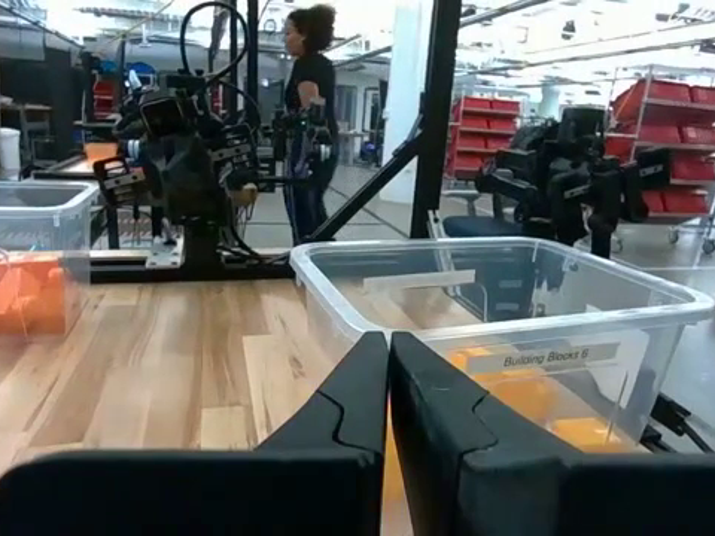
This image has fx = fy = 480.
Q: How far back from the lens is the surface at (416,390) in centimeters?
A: About 7.8 centimeters
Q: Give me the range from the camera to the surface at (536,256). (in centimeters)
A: About 46.1 centimeters
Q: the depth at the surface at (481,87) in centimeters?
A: About 522.2 centimeters
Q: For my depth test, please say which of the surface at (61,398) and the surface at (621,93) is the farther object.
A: The surface at (621,93)
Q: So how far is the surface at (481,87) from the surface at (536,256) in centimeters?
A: About 527.2 centimeters
